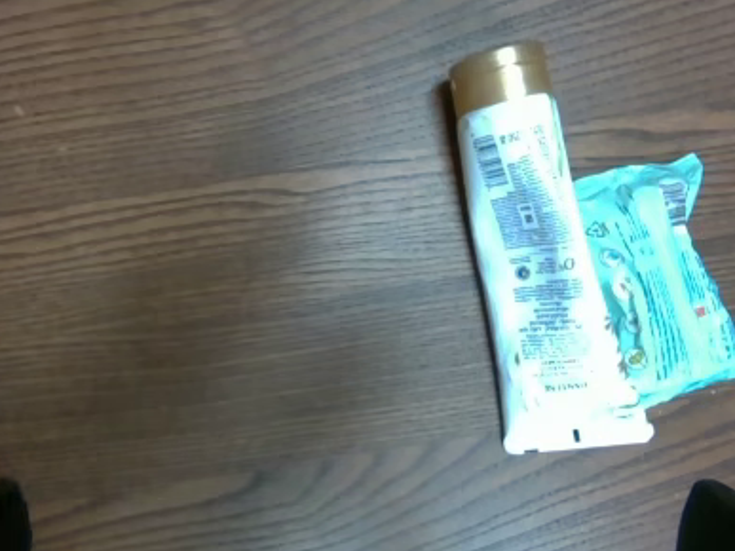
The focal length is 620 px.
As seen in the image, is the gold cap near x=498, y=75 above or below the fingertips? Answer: Above
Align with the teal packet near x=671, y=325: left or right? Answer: Right
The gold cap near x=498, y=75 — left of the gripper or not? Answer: No
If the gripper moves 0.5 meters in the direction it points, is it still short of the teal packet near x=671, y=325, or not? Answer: No
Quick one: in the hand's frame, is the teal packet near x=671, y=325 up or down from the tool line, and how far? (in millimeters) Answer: 82 millimeters down
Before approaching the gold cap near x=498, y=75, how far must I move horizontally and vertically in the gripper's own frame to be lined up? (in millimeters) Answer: 74 millimeters right; 38 millimeters up
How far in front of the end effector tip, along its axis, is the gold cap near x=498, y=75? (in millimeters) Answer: 240 millimeters
